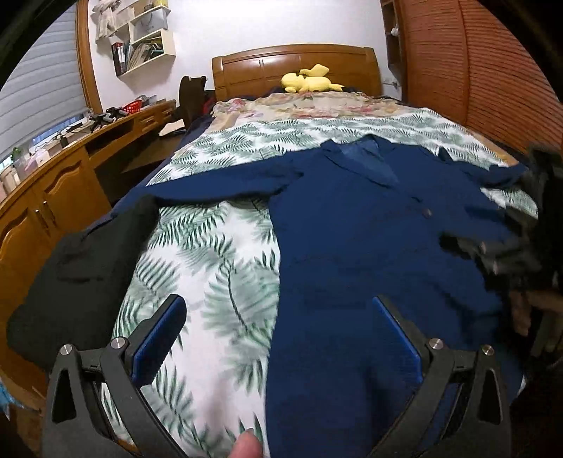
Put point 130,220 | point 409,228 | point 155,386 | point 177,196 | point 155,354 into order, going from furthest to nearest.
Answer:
point 177,196
point 130,220
point 409,228
point 155,386
point 155,354

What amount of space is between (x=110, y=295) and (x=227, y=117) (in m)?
1.192

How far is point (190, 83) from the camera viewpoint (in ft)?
3.139

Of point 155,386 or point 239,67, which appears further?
point 239,67

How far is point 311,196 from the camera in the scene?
13.22 inches

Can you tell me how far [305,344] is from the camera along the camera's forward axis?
15.5 centimetres

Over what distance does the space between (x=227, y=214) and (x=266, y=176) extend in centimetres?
11.4

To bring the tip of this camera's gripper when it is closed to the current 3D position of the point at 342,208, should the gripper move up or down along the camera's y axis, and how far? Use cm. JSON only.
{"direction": "up", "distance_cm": 7.6}

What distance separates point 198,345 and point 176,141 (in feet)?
4.326

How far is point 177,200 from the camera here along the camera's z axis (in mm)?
397

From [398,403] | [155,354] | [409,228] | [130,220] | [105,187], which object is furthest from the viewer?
[105,187]

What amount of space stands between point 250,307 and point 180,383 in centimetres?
9.9

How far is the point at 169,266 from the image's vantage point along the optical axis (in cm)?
26.6

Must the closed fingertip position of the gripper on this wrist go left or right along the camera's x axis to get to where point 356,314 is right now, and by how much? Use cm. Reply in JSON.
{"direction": "right", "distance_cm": 7.1}

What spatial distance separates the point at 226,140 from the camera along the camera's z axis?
702 mm

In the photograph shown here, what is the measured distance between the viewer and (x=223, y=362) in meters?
0.152

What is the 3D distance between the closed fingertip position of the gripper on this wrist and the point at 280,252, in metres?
0.131

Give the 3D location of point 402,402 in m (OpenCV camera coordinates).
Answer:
(0.091, 0.119, 0.102)

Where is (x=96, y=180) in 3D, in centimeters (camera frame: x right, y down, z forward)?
(-90.7, -28.4, 78.9)

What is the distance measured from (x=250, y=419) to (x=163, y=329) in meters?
0.098

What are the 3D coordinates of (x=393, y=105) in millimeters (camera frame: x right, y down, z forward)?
(765, -854, 1073)

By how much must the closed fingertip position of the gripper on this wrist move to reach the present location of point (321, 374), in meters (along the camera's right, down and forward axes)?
(0.033, 0.064, 0.002)

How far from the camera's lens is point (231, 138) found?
0.700 m

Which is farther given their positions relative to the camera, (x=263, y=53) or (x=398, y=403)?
(x=263, y=53)

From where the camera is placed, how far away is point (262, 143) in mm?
618

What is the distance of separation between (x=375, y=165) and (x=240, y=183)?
291 mm

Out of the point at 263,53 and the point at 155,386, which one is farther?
the point at 263,53
